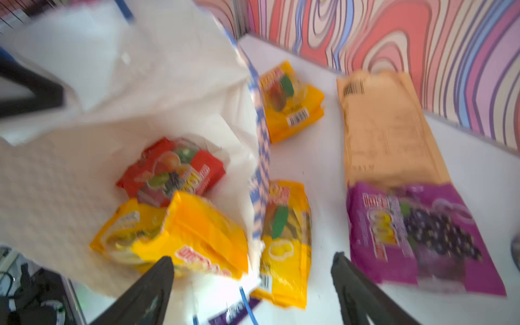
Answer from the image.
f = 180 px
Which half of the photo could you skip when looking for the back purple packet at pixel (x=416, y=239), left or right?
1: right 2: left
2
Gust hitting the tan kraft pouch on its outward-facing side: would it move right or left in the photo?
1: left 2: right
1
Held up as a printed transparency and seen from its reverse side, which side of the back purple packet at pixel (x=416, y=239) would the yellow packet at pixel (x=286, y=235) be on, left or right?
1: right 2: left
1
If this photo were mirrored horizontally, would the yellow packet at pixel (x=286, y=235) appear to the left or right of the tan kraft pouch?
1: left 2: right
2
